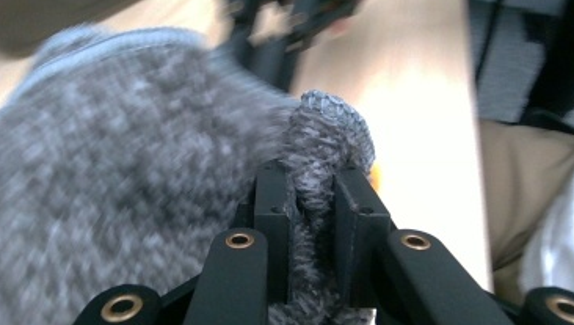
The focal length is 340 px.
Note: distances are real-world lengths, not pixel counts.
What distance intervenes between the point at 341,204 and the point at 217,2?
0.916 ft

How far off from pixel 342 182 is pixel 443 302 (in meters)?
0.04

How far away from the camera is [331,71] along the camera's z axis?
260 millimetres

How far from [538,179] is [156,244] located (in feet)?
1.10

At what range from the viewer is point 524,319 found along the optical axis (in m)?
0.06

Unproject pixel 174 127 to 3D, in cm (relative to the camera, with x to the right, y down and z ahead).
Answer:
(-4.4, -1.3, 13.1)

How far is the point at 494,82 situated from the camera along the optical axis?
1.15 meters

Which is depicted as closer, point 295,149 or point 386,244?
point 386,244

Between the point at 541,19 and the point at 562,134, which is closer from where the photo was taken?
the point at 562,134

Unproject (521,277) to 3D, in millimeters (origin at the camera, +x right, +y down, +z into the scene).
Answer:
(194, 95, 286)

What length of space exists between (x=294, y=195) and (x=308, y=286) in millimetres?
25

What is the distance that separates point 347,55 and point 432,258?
0.23m

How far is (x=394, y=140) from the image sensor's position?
8.94 inches

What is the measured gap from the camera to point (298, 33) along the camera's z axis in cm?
14.3

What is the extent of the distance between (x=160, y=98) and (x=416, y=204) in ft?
0.50

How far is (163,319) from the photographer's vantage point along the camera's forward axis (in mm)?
60

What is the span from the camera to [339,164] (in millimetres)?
99

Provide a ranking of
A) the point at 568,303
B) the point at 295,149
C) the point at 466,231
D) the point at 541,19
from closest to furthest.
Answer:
the point at 568,303, the point at 295,149, the point at 466,231, the point at 541,19

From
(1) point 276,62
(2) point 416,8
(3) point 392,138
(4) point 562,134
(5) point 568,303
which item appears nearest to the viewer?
(5) point 568,303

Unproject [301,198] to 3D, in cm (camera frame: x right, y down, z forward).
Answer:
(0.4, 1.0, 9.5)

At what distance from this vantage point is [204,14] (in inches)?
11.72

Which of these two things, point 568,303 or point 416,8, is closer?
point 568,303

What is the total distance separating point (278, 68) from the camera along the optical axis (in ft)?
0.47
